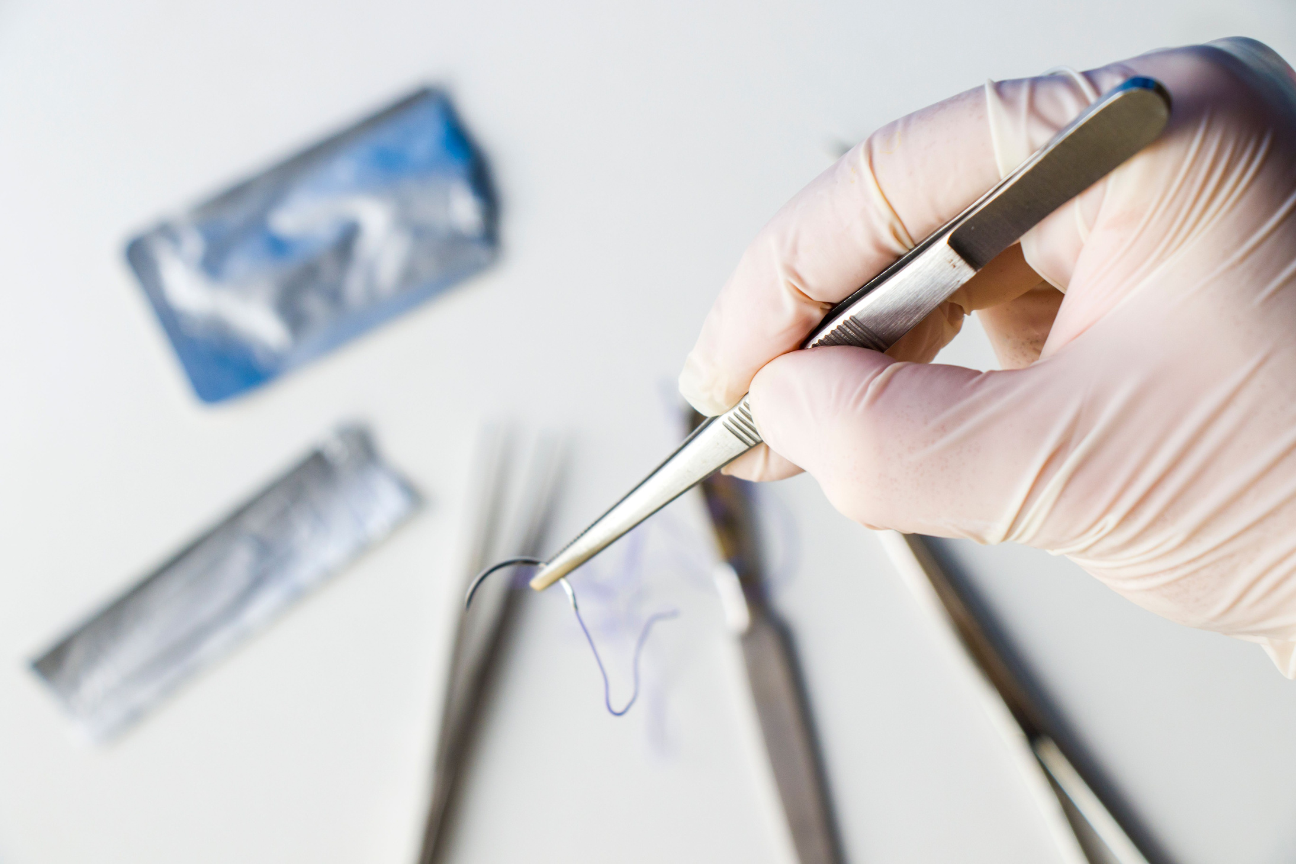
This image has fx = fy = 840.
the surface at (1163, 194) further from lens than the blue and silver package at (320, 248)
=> No
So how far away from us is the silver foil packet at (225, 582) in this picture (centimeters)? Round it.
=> Close to 16 centimeters.
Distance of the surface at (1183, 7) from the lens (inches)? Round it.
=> It's 7 inches away.
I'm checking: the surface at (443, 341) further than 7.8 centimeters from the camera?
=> Yes
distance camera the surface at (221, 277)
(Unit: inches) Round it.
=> That's 7 inches.
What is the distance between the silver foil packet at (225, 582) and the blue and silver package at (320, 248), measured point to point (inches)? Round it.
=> Best guess: 3 inches.
